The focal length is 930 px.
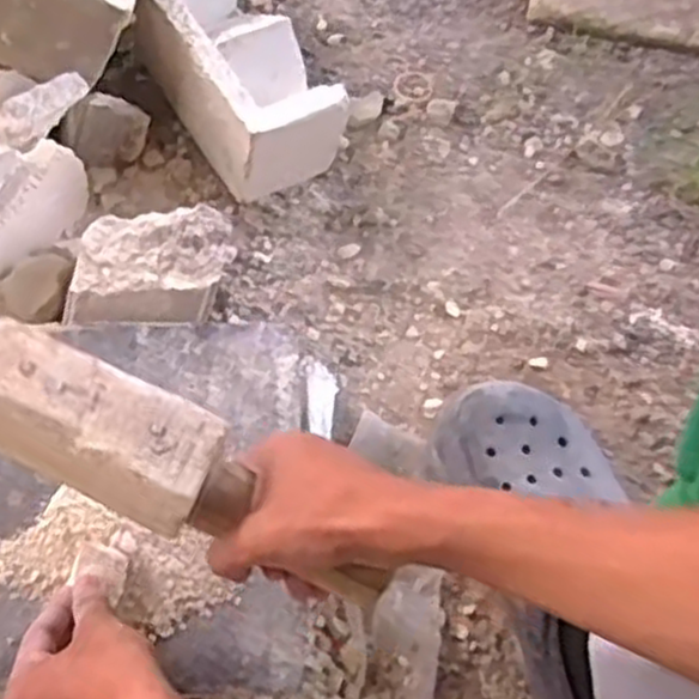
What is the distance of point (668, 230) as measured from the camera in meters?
0.84

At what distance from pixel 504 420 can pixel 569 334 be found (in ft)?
0.47

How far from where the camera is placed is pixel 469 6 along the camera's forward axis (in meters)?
0.92

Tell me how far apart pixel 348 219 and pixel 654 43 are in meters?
0.35

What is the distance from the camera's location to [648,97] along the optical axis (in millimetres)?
892

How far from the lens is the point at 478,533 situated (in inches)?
17.47

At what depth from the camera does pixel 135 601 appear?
579 mm

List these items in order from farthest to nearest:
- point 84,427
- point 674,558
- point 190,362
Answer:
point 190,362, point 84,427, point 674,558

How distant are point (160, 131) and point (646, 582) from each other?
58.6 centimetres

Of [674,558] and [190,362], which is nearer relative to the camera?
[674,558]

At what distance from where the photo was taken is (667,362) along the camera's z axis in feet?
2.55

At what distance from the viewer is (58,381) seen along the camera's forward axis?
1.531ft

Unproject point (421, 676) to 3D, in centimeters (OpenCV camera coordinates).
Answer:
(4.6, 21.6, 64.3)

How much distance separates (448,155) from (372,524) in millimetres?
473

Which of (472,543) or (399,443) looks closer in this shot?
(472,543)

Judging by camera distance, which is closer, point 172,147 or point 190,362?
point 190,362

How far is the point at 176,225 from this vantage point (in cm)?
67.2

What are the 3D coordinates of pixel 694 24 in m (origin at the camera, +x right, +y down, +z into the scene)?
(0.322, -0.306, 0.893)

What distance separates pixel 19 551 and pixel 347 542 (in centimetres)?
23.4

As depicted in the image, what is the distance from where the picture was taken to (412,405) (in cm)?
74.0

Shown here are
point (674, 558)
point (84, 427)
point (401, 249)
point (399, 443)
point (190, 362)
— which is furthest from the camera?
point (401, 249)

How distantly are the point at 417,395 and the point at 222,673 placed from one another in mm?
268

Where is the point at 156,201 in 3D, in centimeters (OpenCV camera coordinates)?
(-17.1, -13.1, 80.3)
